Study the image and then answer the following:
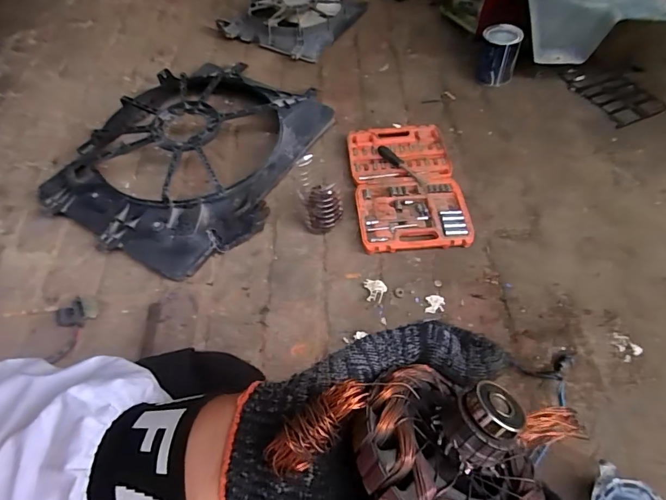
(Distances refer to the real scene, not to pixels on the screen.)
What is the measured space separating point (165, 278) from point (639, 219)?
1070 millimetres

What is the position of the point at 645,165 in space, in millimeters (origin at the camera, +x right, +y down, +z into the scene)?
(768, -207, 1031)

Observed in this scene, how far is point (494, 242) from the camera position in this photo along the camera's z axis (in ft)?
3.07

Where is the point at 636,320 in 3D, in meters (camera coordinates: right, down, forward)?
(0.594, 0.138, 0.820)

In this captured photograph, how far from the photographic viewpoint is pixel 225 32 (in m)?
1.41

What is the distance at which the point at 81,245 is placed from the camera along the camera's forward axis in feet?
3.19

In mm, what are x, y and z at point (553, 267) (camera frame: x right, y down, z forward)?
(469, 36, 892)

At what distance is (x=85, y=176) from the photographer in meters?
1.02

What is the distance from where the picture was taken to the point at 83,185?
1.00m

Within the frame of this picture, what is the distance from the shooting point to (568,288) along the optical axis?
861 millimetres

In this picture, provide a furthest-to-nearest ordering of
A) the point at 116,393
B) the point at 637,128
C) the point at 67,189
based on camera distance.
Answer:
the point at 637,128, the point at 67,189, the point at 116,393

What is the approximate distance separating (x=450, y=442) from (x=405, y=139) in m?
1.01

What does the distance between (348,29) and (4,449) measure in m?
1.48

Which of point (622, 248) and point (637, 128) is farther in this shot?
point (637, 128)

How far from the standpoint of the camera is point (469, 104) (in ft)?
3.90

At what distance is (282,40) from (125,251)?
0.85m

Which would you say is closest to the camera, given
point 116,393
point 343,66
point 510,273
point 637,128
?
point 116,393

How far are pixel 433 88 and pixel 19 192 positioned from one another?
1158 mm

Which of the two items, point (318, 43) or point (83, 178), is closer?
point (83, 178)

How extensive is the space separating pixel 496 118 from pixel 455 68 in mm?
235

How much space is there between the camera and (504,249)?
0.92 m

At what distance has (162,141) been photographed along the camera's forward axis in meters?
1.01

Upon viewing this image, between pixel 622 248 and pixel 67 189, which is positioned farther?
pixel 67 189
